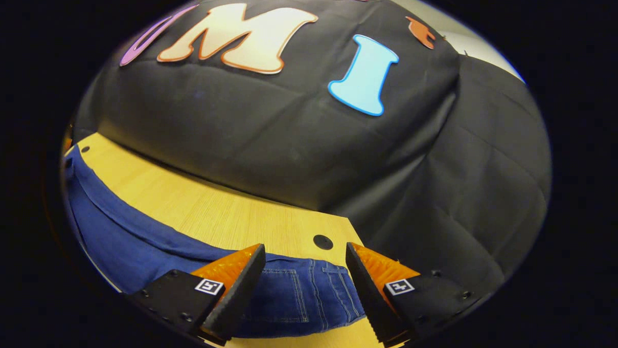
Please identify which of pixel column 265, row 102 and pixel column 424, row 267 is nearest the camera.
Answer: Pixel column 265, row 102, I think.
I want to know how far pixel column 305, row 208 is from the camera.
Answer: I'd estimate 48.2 centimetres.
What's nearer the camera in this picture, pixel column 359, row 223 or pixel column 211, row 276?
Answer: Pixel column 211, row 276 is nearer.
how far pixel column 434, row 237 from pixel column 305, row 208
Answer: Looks like 51.6 centimetres.
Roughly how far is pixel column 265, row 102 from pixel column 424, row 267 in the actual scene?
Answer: roughly 79.2 centimetres
